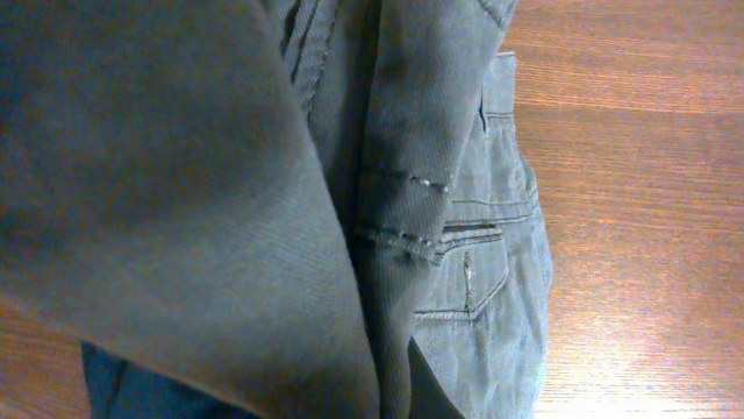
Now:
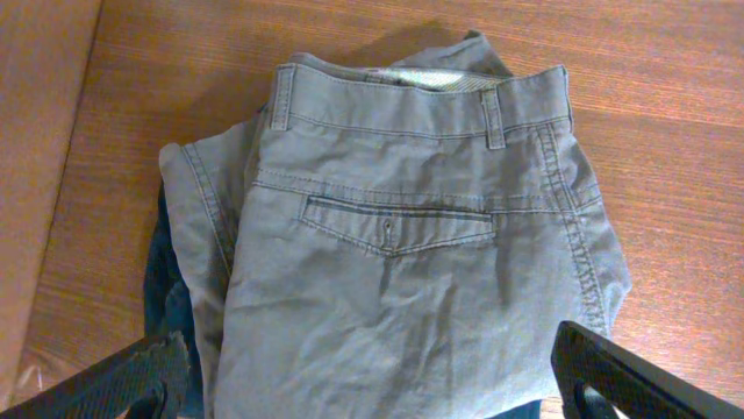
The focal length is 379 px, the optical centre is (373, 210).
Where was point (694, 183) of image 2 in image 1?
[634, 171]
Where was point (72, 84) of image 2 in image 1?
out of view
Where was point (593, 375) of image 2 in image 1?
on the gripper
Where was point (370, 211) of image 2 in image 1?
moved
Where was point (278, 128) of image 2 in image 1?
moved
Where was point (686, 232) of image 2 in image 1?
[628, 221]
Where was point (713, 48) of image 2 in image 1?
[645, 34]
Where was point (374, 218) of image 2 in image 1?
moved
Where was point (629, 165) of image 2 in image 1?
[569, 158]
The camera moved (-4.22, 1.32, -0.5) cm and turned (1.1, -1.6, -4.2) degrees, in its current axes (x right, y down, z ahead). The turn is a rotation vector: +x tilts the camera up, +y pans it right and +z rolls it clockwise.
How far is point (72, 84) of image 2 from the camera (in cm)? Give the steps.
Same point in image 1: out of view, so can't triangulate
Estimated depth ≈ 33.3 cm
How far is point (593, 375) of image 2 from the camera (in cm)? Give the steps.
Same point in image 1: it moves with the camera, so can't triangulate
Estimated depth ≈ 7.9 cm
